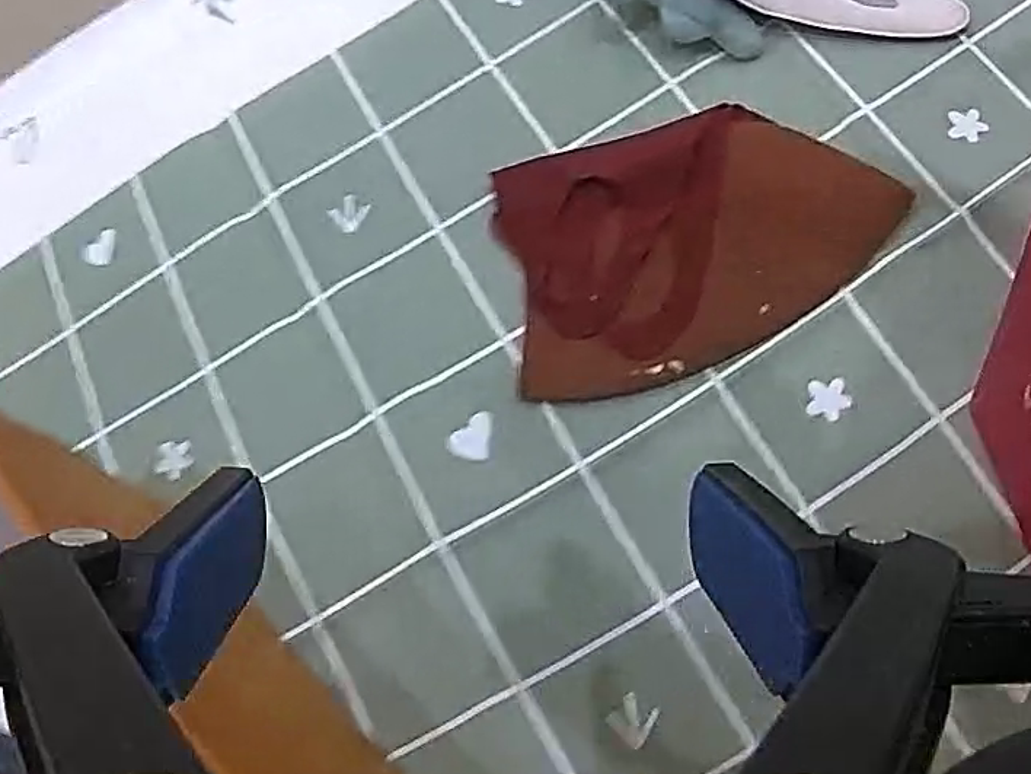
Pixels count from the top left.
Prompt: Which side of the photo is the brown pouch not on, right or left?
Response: Left.

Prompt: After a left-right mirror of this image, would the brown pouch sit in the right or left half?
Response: Left.

